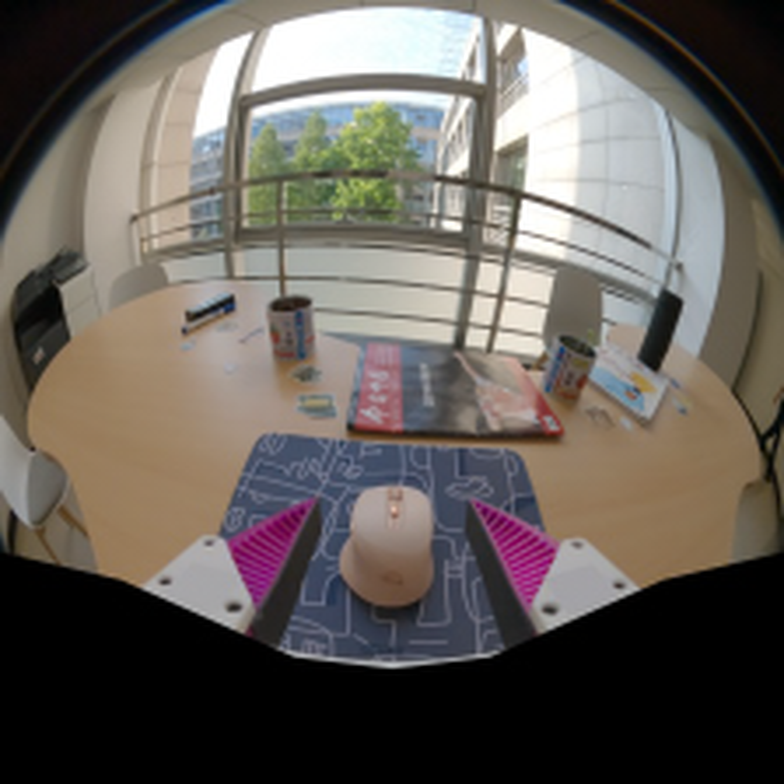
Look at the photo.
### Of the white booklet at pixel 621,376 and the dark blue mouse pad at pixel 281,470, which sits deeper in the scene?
The white booklet is farther.

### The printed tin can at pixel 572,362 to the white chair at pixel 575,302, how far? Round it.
Best guess: 110 cm.

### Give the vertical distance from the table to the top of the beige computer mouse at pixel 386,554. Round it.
It reaches 4 cm.

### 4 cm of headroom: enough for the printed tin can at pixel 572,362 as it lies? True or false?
False.

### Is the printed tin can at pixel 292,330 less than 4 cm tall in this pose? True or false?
False.

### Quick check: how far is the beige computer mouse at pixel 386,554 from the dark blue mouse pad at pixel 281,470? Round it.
I'd say 15 cm.

